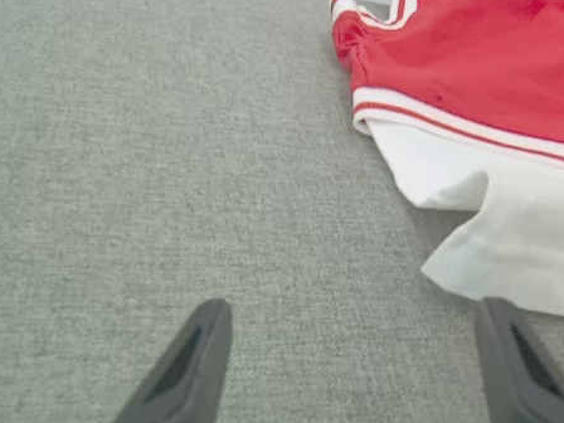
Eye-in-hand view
- Guess how far the spot at <194, 363> is from the lens. Roughly is fine.
- approximately 89mm
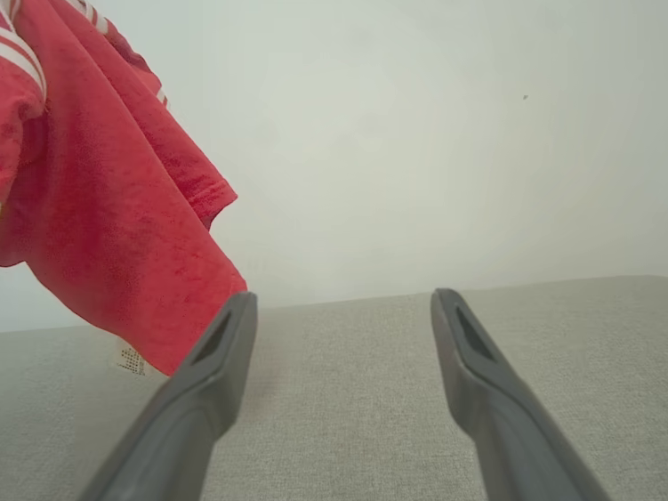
- Guess how far the spot at <142, 2> is from the lens. Roughly is fine.
- approximately 537mm
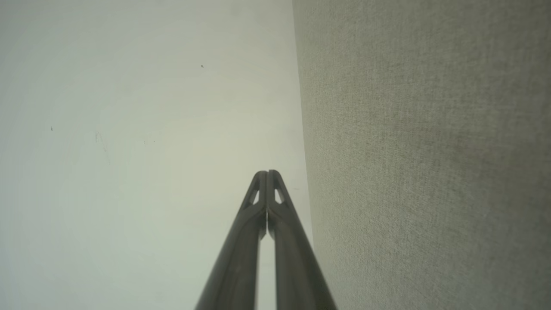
- Guess how far the spot at <363, 14> is from the lens. Roughly is fine.
- approximately 170mm
